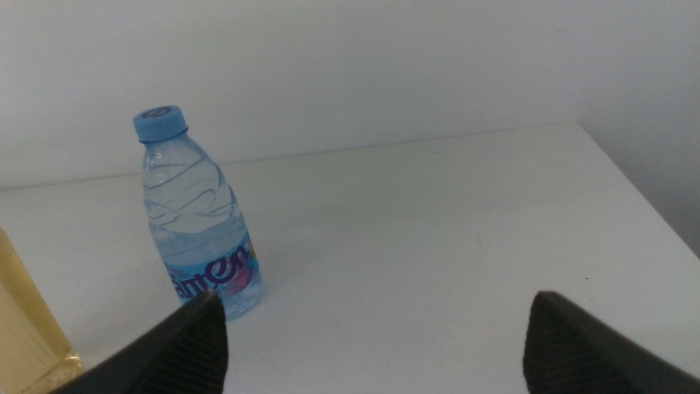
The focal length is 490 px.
[request] depth of the spot at pixel (x=273, y=88)
Use m.
[reply] 0.607 meters
[request] depth of the spot at pixel (x=619, y=176)
Use m.
[reply] 0.487 meters
[request] depth of the spot at pixel (x=591, y=253)
Use m.
[reply] 0.389 meters
[request] depth of the spot at pixel (x=417, y=31)
Use m.
[reply] 0.562 meters
[request] depth of the spot at pixel (x=361, y=56)
Use m.
[reply] 0.580 meters
[request] depth of the spot at pixel (x=537, y=357)
Use m.
[reply] 0.111 meters
[request] What is the distance between the camera and the spot at pixel (x=324, y=114), in m?
[reply] 0.623 meters
[request] Any idea how far the spot at pixel (x=361, y=56) is from the spot at pixel (x=417, y=31), in m?
[reply] 0.069 meters
